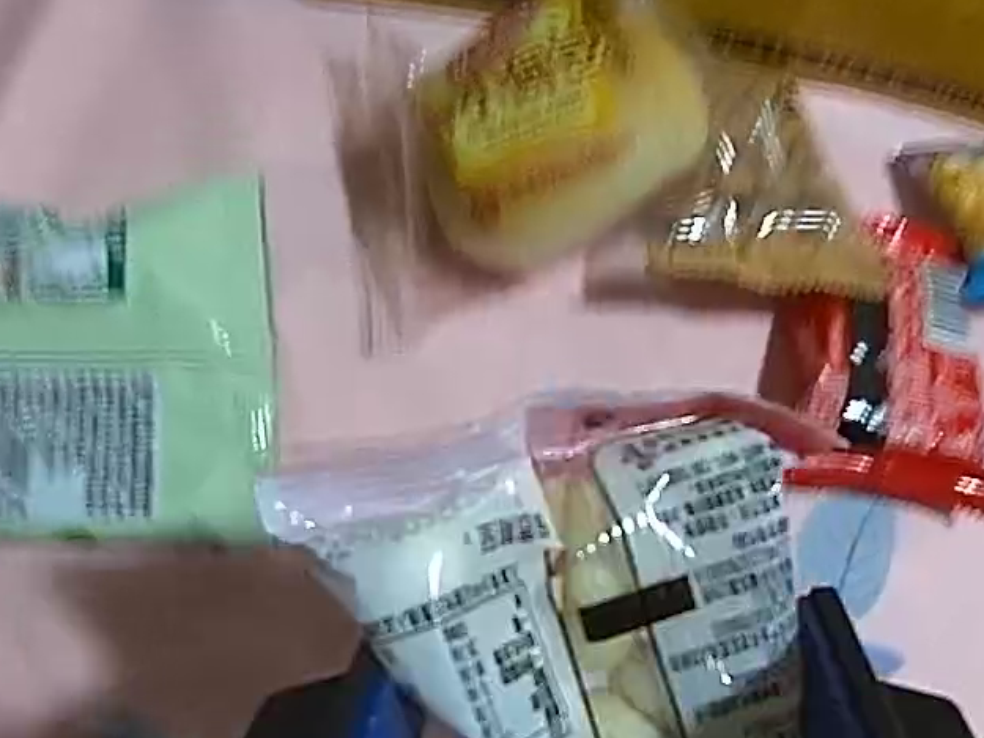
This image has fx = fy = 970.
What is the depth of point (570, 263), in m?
0.251
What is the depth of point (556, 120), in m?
0.212
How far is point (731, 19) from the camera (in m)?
0.274
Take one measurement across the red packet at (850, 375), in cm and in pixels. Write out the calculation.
Actual span ≈ 5.7 cm
Edge pixels: (764, 387), (974, 358)
Apparent span = √((974 − 764)² + (387 − 358)²) = 212 px
